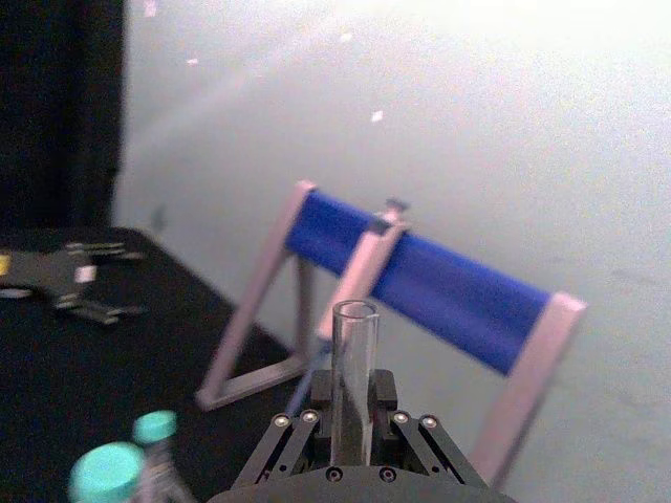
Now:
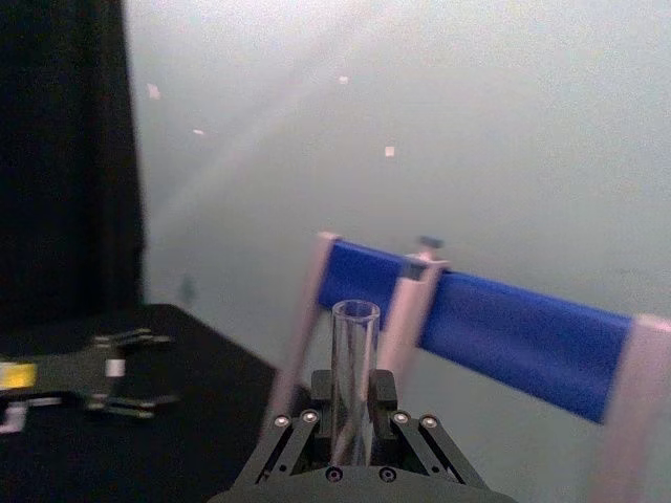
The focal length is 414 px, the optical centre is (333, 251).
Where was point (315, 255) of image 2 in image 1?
[290, 201]
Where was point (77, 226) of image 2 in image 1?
[47, 135]
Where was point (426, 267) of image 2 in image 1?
[389, 226]
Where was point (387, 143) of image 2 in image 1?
[374, 105]
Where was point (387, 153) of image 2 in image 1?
[373, 115]
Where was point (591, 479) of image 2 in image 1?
[490, 417]
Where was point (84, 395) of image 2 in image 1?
[55, 292]
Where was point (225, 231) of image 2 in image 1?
[204, 165]
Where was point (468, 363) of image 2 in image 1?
[410, 315]
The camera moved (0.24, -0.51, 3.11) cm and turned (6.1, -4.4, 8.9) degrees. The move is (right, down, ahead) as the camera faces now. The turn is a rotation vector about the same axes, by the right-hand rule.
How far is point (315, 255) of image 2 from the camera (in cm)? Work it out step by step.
Same point in image 1: (290, 201)
Lens distortion: small
Without the rotation = (290, 201) rotated by (-6.1, 4.4, -8.9) degrees = (318, 250)
Disparity in y = 250 - 255 = -5 px, too small to triangulate
Estimated depth ≈ 42.5 cm
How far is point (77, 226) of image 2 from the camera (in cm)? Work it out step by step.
Same point in image 1: (47, 135)
Lens distortion: small
Without the rotation = (47, 135) rotated by (-6.1, 4.4, -8.9) degrees = (86, 225)
Disparity in x = 86 - 77 = 9 px, too small to triangulate
Estimated depth ≈ 92.1 cm
